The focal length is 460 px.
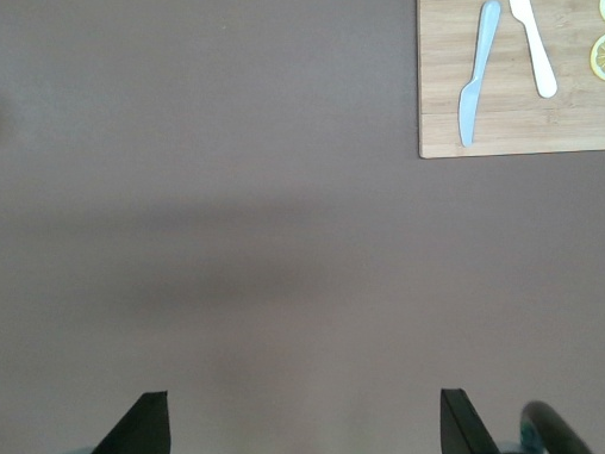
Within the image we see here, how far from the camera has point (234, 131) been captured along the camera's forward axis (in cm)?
59.9

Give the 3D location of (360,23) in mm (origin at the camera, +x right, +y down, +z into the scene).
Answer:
(72, -251, 564)

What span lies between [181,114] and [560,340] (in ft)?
2.004

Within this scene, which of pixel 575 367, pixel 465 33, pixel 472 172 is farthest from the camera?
pixel 575 367

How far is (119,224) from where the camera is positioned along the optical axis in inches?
24.92

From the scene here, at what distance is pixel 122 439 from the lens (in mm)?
122

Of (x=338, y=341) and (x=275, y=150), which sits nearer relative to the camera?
(x=275, y=150)

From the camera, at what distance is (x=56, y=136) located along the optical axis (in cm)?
61.1

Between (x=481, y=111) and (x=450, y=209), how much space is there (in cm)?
13.2

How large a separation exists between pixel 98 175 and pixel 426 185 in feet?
1.416

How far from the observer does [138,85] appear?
23.32 inches

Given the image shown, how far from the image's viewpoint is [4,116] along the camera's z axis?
60.8 centimetres

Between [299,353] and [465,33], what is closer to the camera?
[465,33]

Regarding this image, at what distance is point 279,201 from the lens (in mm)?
616

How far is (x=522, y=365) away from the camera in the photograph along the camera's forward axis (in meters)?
0.650

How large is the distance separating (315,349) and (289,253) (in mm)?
147

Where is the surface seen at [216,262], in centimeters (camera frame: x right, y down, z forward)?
(-11.7, 4.9, 63.8)

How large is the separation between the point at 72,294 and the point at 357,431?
0.456 m

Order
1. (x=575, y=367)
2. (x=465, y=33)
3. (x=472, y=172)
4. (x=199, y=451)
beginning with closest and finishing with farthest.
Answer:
(x=465, y=33)
(x=472, y=172)
(x=575, y=367)
(x=199, y=451)

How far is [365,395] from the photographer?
0.671 m

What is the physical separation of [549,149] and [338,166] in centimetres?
27.6

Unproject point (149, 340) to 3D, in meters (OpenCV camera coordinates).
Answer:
(-0.216, 0.161, 0.668)
